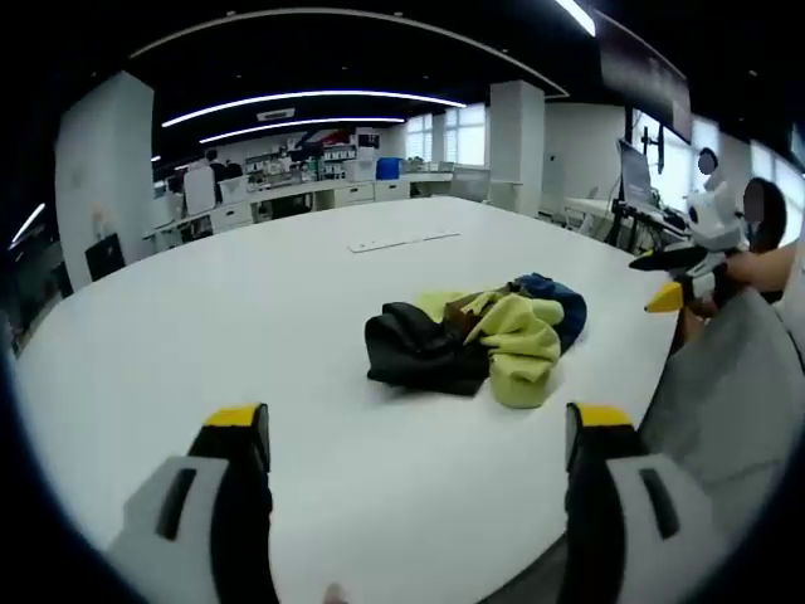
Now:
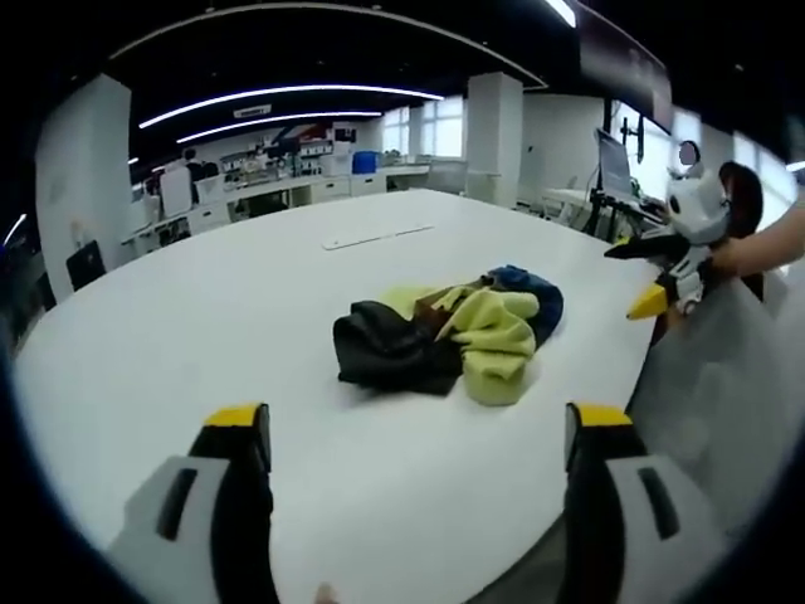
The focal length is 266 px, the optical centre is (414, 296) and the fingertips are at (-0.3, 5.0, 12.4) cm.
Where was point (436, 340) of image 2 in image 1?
[465, 342]
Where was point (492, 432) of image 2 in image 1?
[516, 434]
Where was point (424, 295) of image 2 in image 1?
[454, 298]
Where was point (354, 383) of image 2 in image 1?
[383, 381]
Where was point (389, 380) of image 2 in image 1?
[417, 380]
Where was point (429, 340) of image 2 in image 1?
[459, 342]
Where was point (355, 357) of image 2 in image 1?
[386, 356]
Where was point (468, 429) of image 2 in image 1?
[493, 431]
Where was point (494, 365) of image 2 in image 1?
[522, 369]
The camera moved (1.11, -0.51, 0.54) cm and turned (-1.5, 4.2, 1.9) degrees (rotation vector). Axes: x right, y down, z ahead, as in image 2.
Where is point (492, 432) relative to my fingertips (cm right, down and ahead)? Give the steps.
Match in image 1: (516, 434)
Lens distortion: too large to triangulate
Estimated depth ≈ 19.5 cm
Right of the camera ≈ 6.5 cm
Down from the camera ≈ 11.3 cm
From the fingertips = (right, down, depth) - fingertips = (6.5, 11.3, 19.5) - (-0.3, 5.0, 12.4) = (6.8, 6.3, 7.1) cm
Between the fingers? no
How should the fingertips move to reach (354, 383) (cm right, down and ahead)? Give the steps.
Match in image 1: (383, 381)
Lens distortion: too large to triangulate
Estimated depth ≈ 23.1 cm
Right of the camera ≈ -5.5 cm
Down from the camera ≈ 7.9 cm
From the fingertips = (right, down, depth) - fingertips = (-5.5, 7.9, 23.1) - (-0.3, 5.0, 12.4) = (-5.2, 2.9, 10.7) cm
Between the fingers? no
